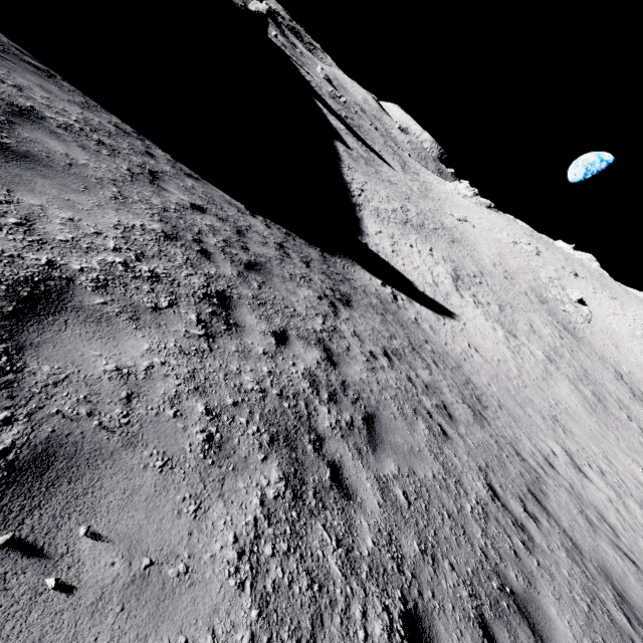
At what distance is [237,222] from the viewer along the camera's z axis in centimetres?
876

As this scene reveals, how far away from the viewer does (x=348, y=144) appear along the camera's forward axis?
4981 cm

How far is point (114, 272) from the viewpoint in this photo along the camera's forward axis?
11.3 feet

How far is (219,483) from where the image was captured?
2.38m

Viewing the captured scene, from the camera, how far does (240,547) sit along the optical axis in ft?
6.98

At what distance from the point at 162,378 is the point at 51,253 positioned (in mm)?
1653

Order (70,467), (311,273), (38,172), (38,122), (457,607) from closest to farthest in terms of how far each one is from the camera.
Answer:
(70,467) < (457,607) < (38,172) < (38,122) < (311,273)

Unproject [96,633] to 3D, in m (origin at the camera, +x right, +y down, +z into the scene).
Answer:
(-1.00, 1.39, 1.43)

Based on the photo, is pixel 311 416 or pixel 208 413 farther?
pixel 311 416

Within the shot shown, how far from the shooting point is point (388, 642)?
231cm

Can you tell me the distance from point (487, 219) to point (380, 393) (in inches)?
2728

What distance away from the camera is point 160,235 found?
4859mm

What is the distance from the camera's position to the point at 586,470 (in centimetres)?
1209

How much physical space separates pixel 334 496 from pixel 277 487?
26.6 inches

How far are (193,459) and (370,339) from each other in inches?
262

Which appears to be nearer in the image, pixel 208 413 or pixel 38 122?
pixel 208 413

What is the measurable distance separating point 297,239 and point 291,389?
9.81 m

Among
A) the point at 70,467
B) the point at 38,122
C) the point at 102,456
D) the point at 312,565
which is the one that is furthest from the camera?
the point at 38,122

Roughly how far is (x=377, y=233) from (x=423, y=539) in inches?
1034

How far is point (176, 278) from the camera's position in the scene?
13.8 feet

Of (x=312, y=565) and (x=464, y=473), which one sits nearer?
(x=312, y=565)

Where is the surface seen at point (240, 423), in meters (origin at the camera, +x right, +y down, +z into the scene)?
(-0.75, 0.95, 2.98)

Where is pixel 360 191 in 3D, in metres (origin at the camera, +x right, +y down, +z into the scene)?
(4.02, -13.52, 33.41)
